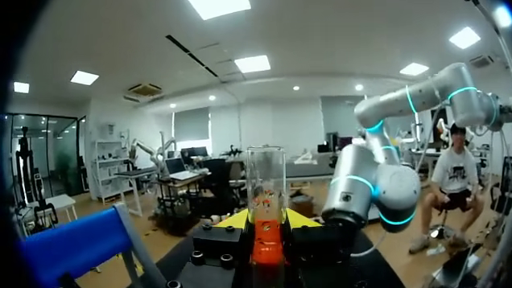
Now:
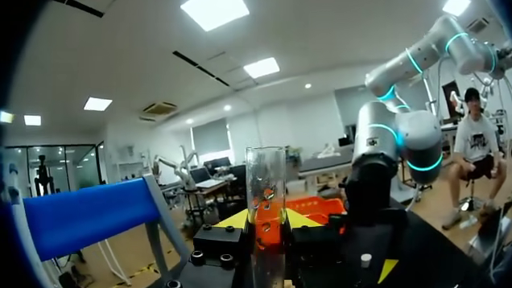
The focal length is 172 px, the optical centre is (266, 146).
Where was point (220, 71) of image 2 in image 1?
[211, 61]
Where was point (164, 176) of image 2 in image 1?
[140, 161]
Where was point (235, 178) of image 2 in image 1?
[210, 172]
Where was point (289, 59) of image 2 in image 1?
[282, 60]
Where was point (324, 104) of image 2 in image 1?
[309, 108]
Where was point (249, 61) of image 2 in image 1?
[240, 56]
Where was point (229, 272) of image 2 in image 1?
on the gripper
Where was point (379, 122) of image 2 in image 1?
[359, 174]
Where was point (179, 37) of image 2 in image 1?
[175, 22]
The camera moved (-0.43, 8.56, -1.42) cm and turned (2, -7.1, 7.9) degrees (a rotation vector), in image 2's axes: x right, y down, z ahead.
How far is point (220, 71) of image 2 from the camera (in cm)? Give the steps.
Match in image 1: (211, 61)
Lens distortion: too large to triangulate
Depth ≈ 283.7 cm
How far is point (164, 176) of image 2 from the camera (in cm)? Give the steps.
Match in image 1: (140, 161)
Lens distortion: too large to triangulate
Depth ≈ 447.0 cm
